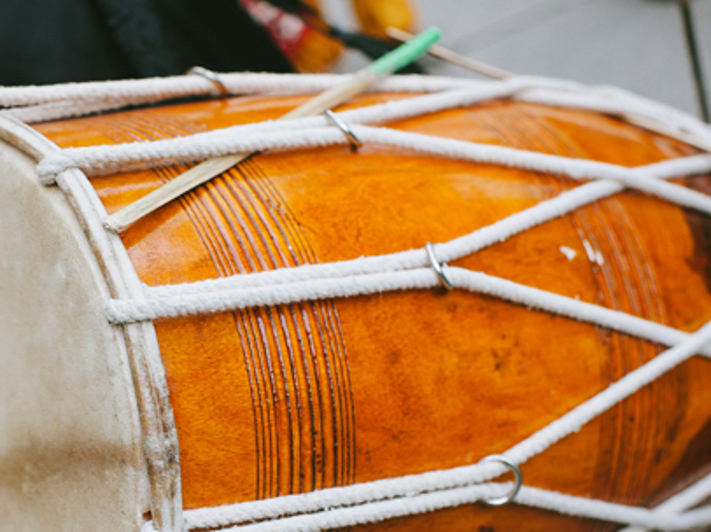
In terms of depth, which comes first from the camera: the thin drumstick located at (x=303, y=111) or the drum rim located at (x=147, y=426)?
The drum rim
Can you tell how far the surface at (x=62, y=403) is from the camera?
About 57.4 centimeters
How much is the distance from the thin drumstick located at (x=303, y=111) to the drum rim located at (x=147, y=426)?
About 23.9 centimeters
Please report the distance between the lens and the surface at (x=74, y=510).
About 58.6 centimeters
dist the surface at (x=519, y=373) to the surface at (x=74, y=510)?
About 26.4 centimeters
